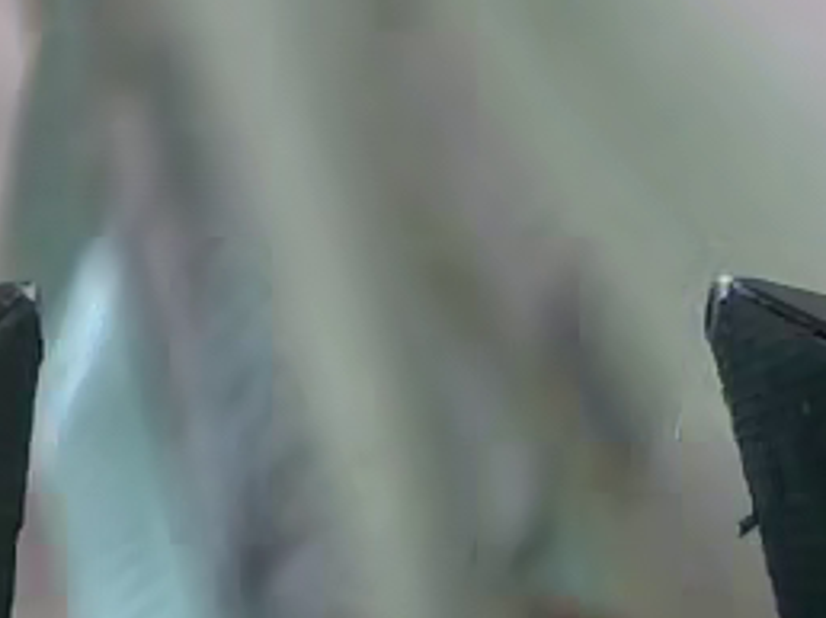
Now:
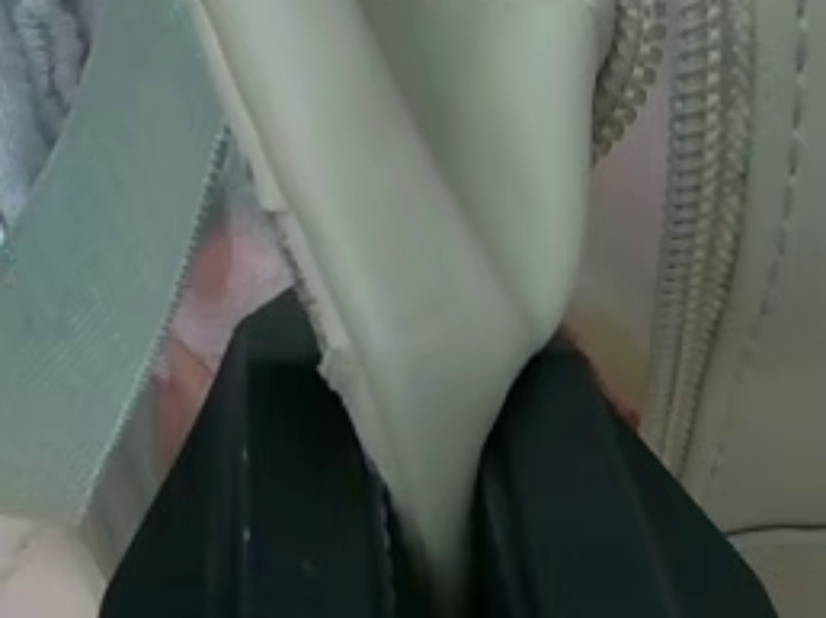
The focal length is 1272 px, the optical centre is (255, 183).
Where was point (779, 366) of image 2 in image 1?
out of view
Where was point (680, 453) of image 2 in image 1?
out of view
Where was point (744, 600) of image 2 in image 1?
on the gripper
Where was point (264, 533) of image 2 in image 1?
on the gripper
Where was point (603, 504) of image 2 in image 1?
on the gripper
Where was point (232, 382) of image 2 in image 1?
on the gripper
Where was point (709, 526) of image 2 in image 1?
on the gripper
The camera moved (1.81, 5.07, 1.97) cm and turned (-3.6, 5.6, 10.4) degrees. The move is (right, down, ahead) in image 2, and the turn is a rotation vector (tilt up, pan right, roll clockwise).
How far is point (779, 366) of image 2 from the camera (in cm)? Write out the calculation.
In image 1: out of view, so can't triangulate
Depth ~ 9.4 cm
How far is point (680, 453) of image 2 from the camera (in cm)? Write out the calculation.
In image 1: out of view, so can't triangulate
Depth ~ 9.7 cm
